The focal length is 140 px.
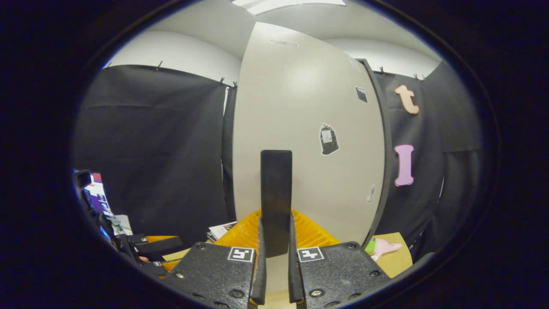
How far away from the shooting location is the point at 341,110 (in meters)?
0.18

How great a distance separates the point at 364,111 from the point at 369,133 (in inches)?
1.74

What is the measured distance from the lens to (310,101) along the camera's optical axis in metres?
0.17

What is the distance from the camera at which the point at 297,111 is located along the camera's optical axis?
0.553ft

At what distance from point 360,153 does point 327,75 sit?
0.494 ft

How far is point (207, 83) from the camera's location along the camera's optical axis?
894 mm

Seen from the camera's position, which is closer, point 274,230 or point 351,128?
point 274,230

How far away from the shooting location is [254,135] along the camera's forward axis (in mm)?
150

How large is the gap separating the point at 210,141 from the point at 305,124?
3.057ft

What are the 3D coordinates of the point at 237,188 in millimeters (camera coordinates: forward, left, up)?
(140, 41, -37)

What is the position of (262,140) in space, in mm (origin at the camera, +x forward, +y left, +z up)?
(153, 15, 22)

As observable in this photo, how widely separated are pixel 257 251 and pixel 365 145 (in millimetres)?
215

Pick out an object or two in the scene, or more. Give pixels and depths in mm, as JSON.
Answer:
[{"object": "door handle", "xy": [276, 201], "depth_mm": 127}, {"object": "cabinet door", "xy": [300, 141], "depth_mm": 169}]

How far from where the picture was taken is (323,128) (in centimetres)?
17.3

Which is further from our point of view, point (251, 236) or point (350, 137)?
point (350, 137)

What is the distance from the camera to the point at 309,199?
0.17 m

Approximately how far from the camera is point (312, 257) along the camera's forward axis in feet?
0.19

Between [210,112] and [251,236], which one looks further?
[210,112]
